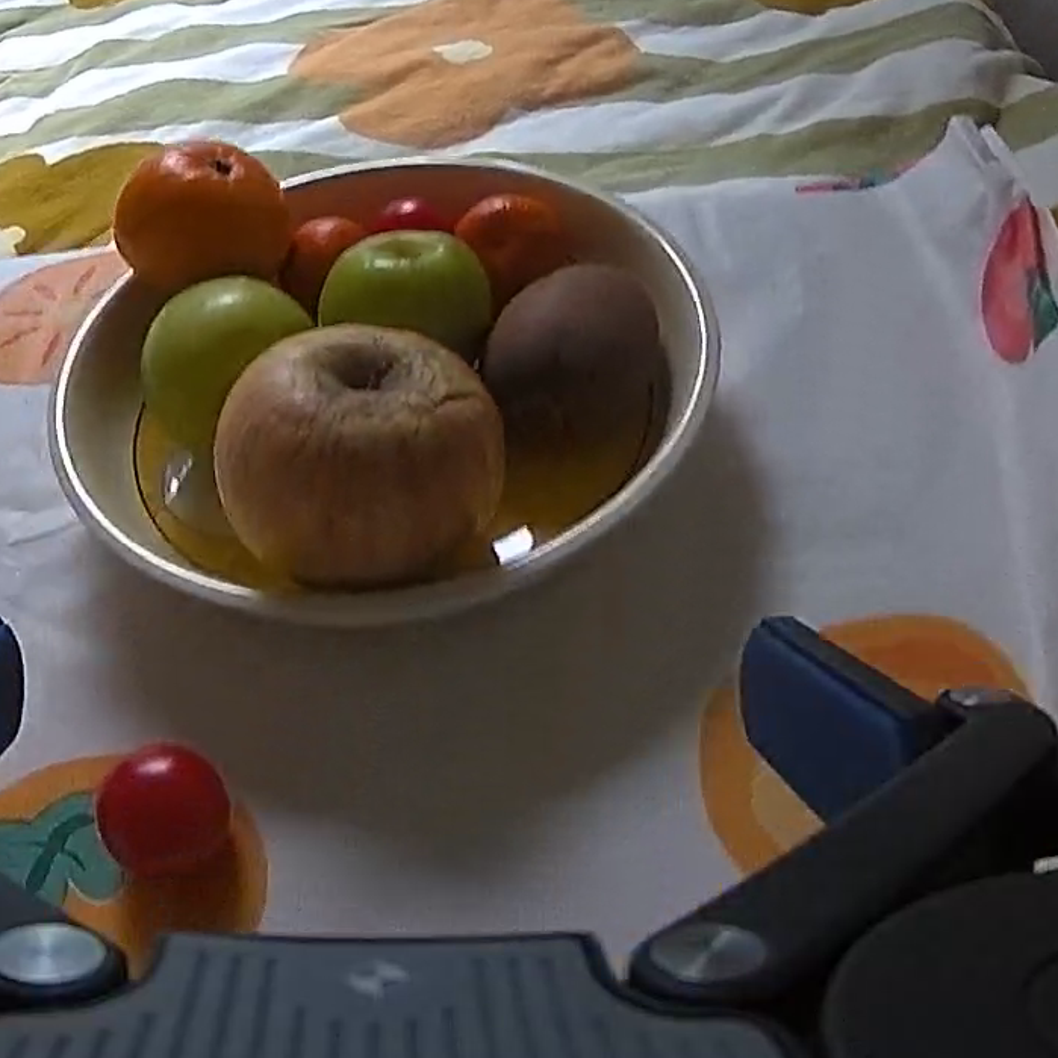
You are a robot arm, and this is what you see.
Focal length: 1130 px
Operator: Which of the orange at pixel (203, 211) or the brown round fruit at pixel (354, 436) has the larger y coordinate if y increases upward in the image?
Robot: The orange.
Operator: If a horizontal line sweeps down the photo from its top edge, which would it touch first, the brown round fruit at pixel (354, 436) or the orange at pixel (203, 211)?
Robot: The orange.
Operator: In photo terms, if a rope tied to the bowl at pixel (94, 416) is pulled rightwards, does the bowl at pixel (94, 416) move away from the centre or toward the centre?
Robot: Toward the centre.
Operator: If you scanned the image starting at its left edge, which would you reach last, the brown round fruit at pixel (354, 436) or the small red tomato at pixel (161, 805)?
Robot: The brown round fruit.
